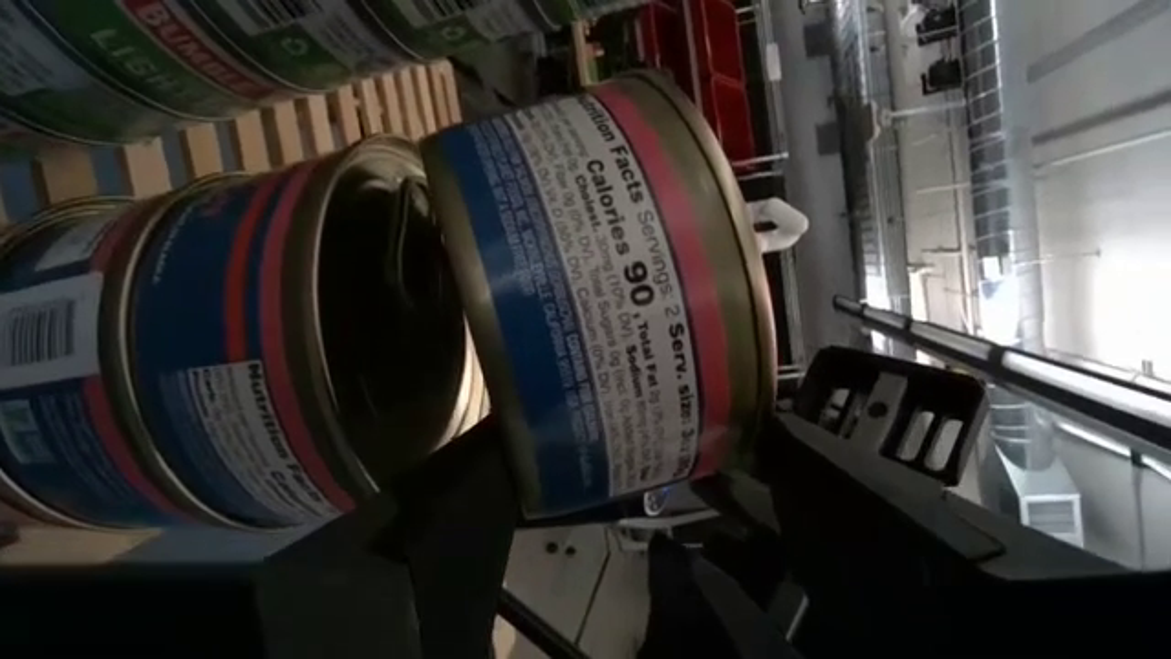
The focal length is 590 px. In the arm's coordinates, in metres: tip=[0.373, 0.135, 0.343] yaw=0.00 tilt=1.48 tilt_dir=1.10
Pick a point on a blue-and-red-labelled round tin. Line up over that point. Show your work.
Blue-and-red-labelled round tin: pixel (70, 465)
Spot straight below the gripper: (644, 438)
Gap right in the image ≈ -0.019 m
Gap up in the image ≈ -0.003 m
Image right, in the arm's axes = (cos(yaw), sin(yaw)) = (cos(0.00), sin(0.00)) = (1.000, 0.000)
Image up, in the arm's axes = (-sin(yaw), cos(yaw)) = (0.000, 1.000)
Move = gap right · image right + gap up · image up = -0.019 · (1.000, 0.000) + (-0.003) · (0.000, 1.000) = (-0.019, -0.003) m
Target = tip + move = (0.373, 0.135) + (-0.019, -0.003) = (0.354, 0.132) m
Distance to move = √((-0.019)² + (-0.003)²) = 0.019 m
Already lined up (within 0.02 m)? 0.019 < 0.02, so yes
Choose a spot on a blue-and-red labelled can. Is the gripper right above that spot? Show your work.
Blue-and-red labelled can: pixel (604, 253)
Spot straight below the gripper: (644, 438)
Gap right in the image ≈ -0.036 m
Gap up in the image ≈ 0.011 m
Image right, in the arm's axes = (cos(yaw), sin(yaw)) = (cos(0.00), sin(0.00)) = (1.000, 0.000)
Image up, in the arm's axes = (-sin(yaw), cos(yaw)) = (0.000, 1.000)
Move = gap right · image right + gap up · image up = -0.036 · (1.000, 0.000) + 0.011 · (0.000, 1.000) = (-0.036, 0.011) m
Target = tip + move = (0.373, 0.135) + (-0.036, 0.011) = (0.337, 0.146) m
Distance to move = √((-0.036)² + 0.011²) = 0.038 m
Lined up (within 0.02 m)? 0.038 ≥ 0.02, so no
